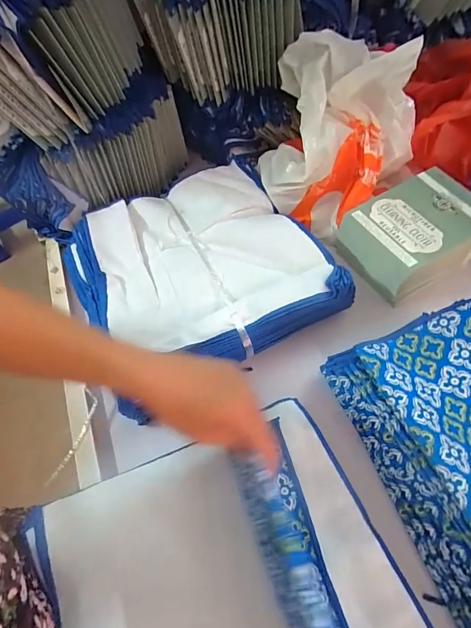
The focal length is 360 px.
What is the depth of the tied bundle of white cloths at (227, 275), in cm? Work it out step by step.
Endpoints: (87, 319), (312, 234)
Physical span ≈ 32.5 cm
Span in pixels = √((312 - 87)² + (319 - 234)²) = 241 px
Distance = focal length × physical span / span in pixels = 360 × 32.5 / 241 = 48.5 cm
